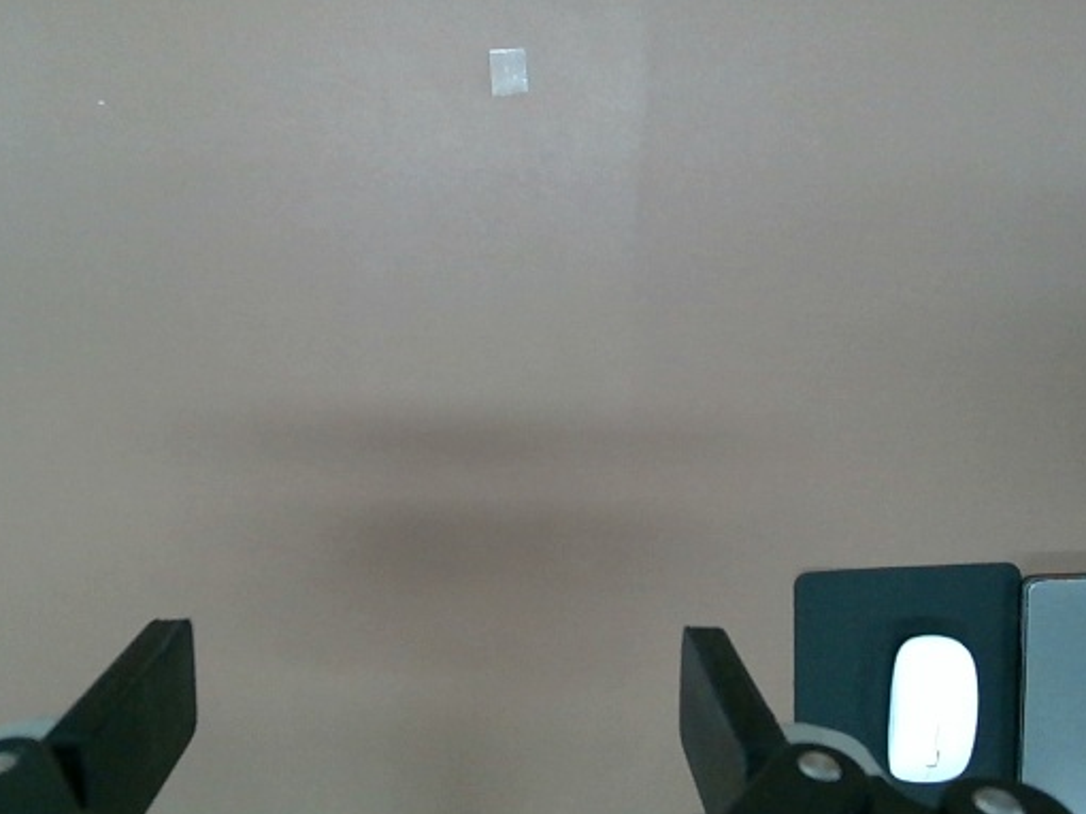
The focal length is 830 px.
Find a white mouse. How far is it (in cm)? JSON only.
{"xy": [933, 714], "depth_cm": 58.4}
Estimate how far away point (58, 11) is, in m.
0.554
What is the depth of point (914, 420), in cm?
57.5
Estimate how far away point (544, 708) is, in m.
0.604
